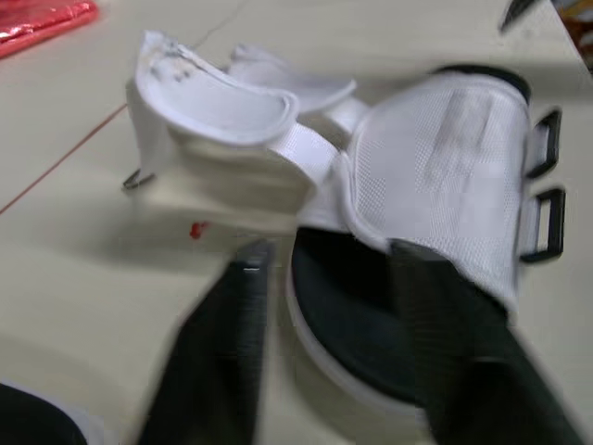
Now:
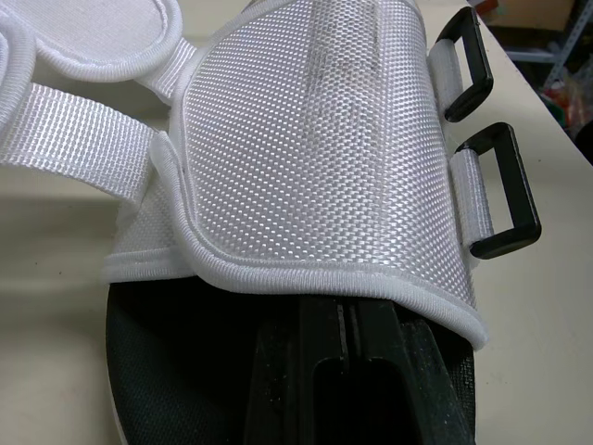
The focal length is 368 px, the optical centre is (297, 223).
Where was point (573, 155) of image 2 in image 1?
out of view
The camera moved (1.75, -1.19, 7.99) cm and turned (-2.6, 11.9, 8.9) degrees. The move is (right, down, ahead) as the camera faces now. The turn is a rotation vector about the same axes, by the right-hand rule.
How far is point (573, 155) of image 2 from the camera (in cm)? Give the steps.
Match in image 1: out of view, so can't triangulate
Depth by eye ≈ 17.4 cm
